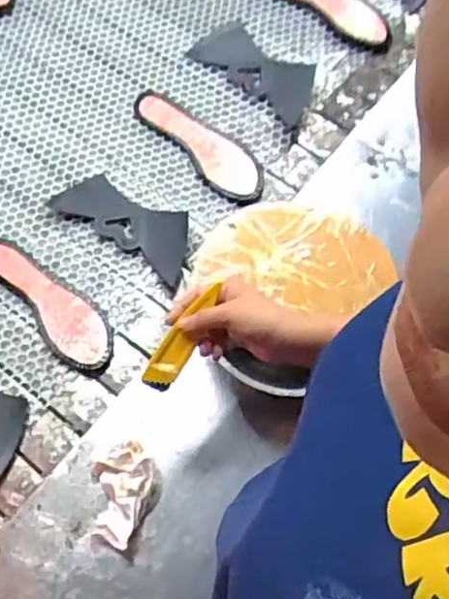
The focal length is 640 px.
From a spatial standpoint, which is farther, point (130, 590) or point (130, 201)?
point (130, 201)

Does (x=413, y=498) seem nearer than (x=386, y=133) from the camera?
Yes

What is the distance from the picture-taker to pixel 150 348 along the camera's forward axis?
32.93 inches

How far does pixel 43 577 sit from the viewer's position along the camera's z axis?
26.16 inches

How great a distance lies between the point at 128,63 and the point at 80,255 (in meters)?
0.320

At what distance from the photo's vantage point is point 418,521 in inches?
9.53

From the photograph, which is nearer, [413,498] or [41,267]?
[413,498]

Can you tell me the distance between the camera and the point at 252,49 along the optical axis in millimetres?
1006

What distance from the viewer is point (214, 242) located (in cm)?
76.7

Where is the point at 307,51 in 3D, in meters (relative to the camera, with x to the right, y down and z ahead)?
(0.121, -0.365, 1.004)

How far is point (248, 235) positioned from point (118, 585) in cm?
42.8

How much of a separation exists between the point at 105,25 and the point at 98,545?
2.515 feet

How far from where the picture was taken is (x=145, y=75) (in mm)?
984

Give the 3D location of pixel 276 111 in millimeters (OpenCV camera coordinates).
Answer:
(73, -268, 962)

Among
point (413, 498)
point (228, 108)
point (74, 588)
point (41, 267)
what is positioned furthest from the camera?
point (228, 108)

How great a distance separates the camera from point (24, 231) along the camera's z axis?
880 millimetres

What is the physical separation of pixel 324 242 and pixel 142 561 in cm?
42.5

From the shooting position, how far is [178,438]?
2.419ft

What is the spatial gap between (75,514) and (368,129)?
2.139 feet

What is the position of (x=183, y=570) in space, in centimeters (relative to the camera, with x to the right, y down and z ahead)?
(-4.4, 29.8, 68.0)

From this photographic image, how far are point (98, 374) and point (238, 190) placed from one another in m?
0.329

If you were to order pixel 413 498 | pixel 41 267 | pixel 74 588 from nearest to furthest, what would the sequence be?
pixel 413 498 < pixel 74 588 < pixel 41 267

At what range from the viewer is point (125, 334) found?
32.39 inches
